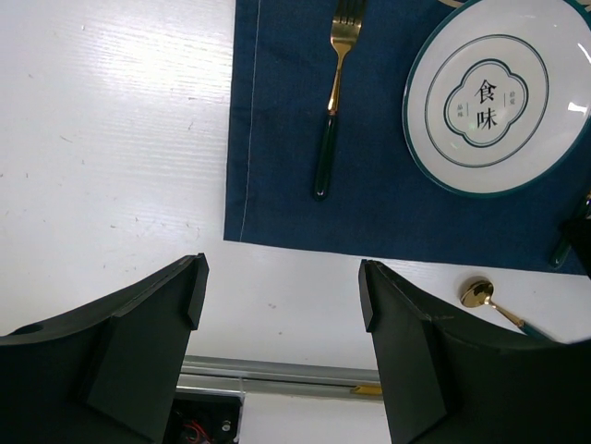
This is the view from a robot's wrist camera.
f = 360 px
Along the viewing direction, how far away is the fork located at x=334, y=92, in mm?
328 mm

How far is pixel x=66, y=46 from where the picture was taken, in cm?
30.7 cm

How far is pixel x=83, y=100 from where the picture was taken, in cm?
32.4 cm

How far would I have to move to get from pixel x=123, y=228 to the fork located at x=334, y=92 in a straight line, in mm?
250 mm

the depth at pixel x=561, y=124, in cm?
34.4 cm

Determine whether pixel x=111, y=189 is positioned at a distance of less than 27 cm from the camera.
no

